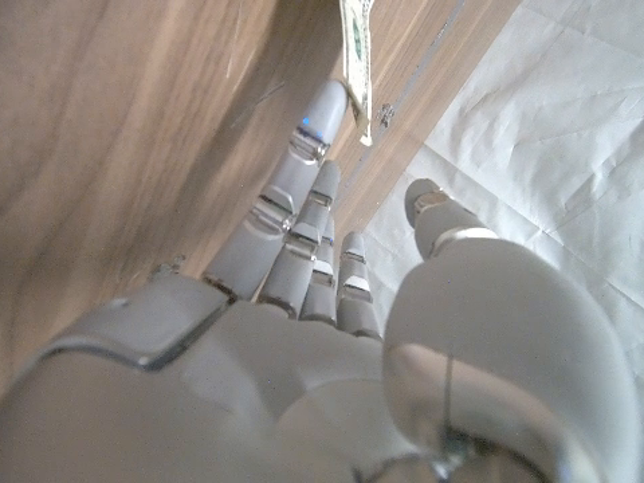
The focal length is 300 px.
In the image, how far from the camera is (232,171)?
0.17m

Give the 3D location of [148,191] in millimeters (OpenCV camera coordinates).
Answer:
(-75, -20, 136)

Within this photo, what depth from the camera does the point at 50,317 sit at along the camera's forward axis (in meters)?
0.14

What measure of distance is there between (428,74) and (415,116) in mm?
64

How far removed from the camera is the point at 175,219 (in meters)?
0.16

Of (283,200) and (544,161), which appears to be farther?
(544,161)

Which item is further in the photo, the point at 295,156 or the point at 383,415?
the point at 295,156

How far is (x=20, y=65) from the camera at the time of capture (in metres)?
0.08

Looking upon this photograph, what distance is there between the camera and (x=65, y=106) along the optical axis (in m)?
0.10

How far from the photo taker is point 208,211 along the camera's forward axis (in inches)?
6.97

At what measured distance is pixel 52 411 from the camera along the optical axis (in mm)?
46

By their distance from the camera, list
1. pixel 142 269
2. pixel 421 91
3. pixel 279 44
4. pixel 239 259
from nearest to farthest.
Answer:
1. pixel 239 259
2. pixel 279 44
3. pixel 142 269
4. pixel 421 91

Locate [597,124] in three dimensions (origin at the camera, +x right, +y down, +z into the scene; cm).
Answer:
(38.9, -15.3, 40.0)

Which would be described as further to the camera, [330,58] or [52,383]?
[330,58]

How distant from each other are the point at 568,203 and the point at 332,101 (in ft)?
1.56

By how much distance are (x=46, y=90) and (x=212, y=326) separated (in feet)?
0.26

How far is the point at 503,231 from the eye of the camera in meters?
0.47

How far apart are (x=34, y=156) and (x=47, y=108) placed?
1.5 cm

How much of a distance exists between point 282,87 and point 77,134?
93 millimetres

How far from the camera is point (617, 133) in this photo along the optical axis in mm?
387

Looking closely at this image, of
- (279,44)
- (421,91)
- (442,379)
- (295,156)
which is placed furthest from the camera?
(421,91)

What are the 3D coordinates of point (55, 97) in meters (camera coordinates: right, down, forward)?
(-0.075, -0.038, 0.092)

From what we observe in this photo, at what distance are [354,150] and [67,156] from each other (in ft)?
0.76
